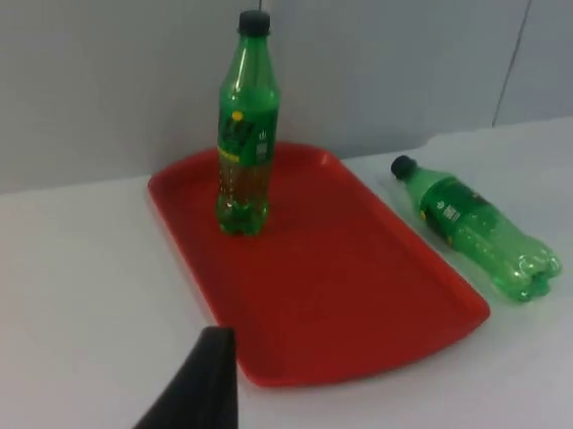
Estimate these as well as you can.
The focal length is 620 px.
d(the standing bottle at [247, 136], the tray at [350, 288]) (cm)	18.3
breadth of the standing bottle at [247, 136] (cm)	5.6
